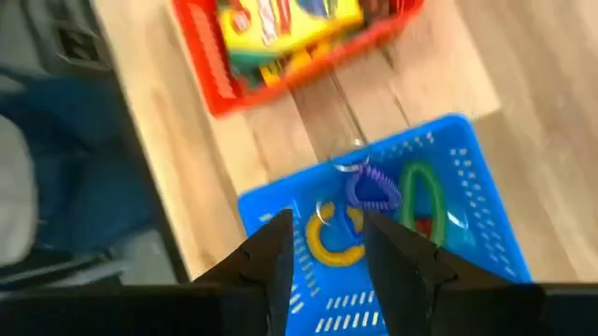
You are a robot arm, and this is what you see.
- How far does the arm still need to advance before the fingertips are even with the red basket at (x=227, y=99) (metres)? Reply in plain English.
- 0.137 meters or so.
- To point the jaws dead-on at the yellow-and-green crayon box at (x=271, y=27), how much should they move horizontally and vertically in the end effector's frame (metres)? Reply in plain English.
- It's 0.035 meters left and 0.074 meters up.
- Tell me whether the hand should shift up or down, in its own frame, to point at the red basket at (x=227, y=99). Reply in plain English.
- Move up.
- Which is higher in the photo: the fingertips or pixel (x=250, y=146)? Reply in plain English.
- Pixel (x=250, y=146) is higher in the photo.
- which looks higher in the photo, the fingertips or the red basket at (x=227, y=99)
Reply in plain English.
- In the photo, the red basket at (x=227, y=99) appears higher than the fingertips.
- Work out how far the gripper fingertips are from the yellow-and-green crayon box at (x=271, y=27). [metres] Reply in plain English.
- That's about 0.157 meters.
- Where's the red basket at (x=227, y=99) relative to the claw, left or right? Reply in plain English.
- Looks like left.
